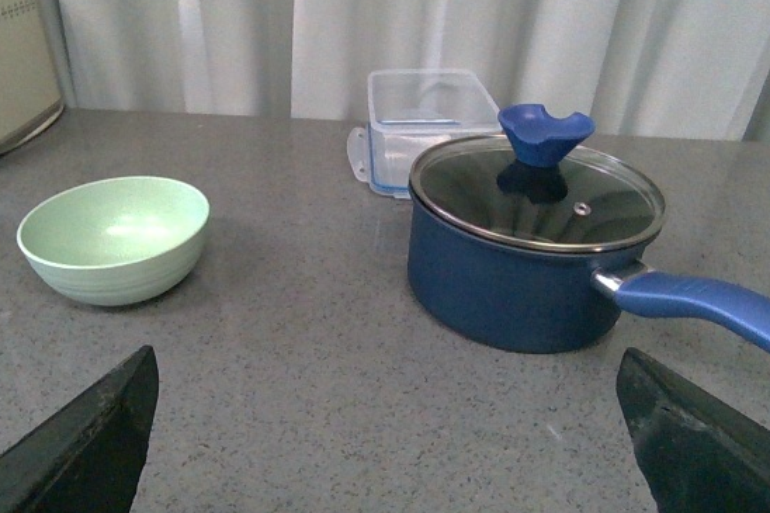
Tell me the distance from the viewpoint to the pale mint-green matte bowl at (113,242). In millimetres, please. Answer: 464 mm
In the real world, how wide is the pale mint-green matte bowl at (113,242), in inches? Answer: 4.9 in
